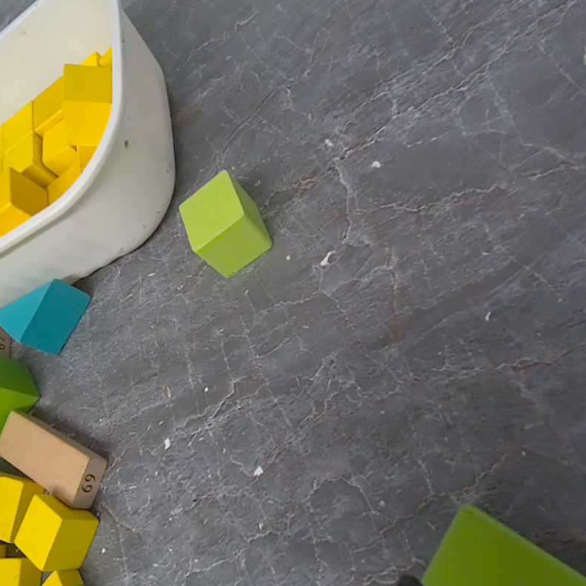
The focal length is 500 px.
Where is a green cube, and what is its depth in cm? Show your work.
Pixel: (227, 235)
Edges: (196, 192), (251, 261)
Span in pixels = √((251 − 196)² + (261 − 192)²) = 88 px
True span ≈ 4.1 cm
Distance = focal length × true span / span in pixels = 500 × 4.1 / 88 = 23.3 cm
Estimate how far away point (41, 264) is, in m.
0.278
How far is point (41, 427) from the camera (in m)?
0.277
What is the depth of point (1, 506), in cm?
27.2
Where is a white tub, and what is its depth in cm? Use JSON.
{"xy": [110, 210], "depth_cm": 25.7}
